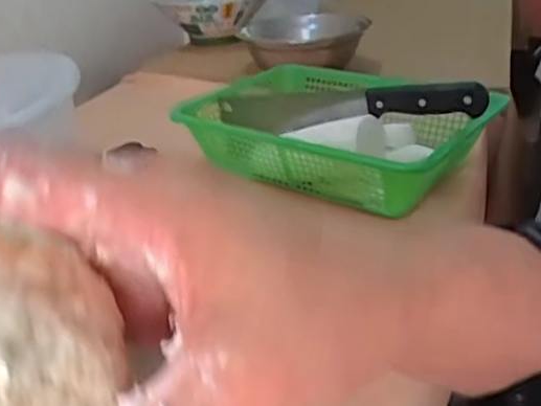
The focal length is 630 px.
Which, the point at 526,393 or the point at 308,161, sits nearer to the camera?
the point at 526,393

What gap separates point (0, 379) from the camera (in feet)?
0.364

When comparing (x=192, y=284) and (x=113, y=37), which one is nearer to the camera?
(x=192, y=284)

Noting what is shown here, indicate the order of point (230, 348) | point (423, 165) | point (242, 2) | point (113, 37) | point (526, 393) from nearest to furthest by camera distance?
point (230, 348)
point (526, 393)
point (423, 165)
point (242, 2)
point (113, 37)

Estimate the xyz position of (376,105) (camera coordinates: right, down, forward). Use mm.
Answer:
(102, -95, 613)

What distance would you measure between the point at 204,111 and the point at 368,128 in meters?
0.184

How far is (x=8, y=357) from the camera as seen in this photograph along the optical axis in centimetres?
11.6

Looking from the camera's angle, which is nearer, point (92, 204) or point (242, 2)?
point (92, 204)

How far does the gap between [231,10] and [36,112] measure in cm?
45.0

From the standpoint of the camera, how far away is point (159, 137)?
1.038 metres

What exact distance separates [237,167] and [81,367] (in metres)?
0.590

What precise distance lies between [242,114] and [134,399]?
0.601 meters

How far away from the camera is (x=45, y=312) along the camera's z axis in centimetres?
13.0

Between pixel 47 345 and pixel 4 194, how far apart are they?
32 millimetres

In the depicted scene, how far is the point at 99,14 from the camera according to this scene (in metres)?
1.264

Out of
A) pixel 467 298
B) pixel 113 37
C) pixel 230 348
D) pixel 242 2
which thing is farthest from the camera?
pixel 113 37

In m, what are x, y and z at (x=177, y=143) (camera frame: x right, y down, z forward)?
(-0.155, -0.098, 1.041)

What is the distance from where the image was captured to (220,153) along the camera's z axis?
2.293 ft

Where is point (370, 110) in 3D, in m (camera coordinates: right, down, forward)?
(0.099, -0.092, 0.628)

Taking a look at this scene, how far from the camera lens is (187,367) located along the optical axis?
133 millimetres

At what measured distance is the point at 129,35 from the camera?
129.7 cm

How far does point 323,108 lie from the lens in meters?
0.655

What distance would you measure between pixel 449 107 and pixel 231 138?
0.218 meters
